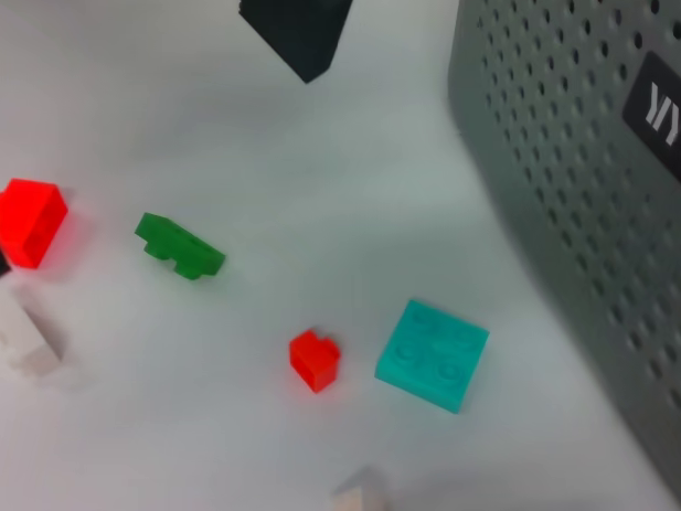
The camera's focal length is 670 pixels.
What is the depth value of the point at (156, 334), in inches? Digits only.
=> 9.7
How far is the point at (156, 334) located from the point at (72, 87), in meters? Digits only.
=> 0.148
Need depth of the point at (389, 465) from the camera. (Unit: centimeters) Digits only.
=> 22.1
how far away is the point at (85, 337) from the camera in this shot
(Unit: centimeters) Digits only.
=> 24.6
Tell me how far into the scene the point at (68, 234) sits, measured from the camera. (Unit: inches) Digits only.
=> 10.8
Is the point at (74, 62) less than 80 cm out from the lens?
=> yep
